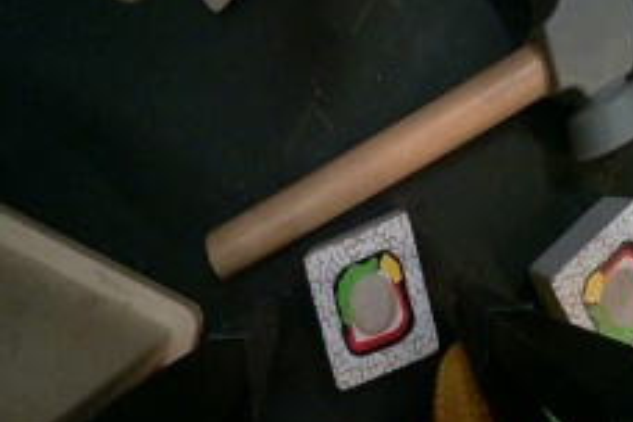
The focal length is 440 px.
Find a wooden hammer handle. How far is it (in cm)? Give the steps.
Location: (487, 93)
Endpoints: (212, 260), (545, 65)
Span in the image = sqrt((545 - 212)^2 + (260 - 65)^2) = 386 px
Physical span ≈ 13.4 cm
Depth = focal length * physical span / span in the image = 440 * 13.4 / 386 = 15.3 cm
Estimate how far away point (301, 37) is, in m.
0.172
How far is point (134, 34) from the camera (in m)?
0.173
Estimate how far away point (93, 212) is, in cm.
17.8
